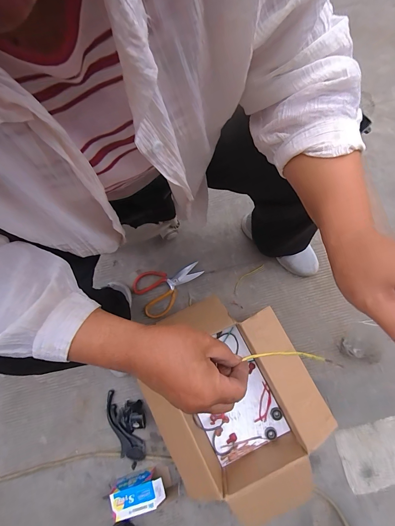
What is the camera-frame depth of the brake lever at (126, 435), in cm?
69.7
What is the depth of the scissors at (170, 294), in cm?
78.4
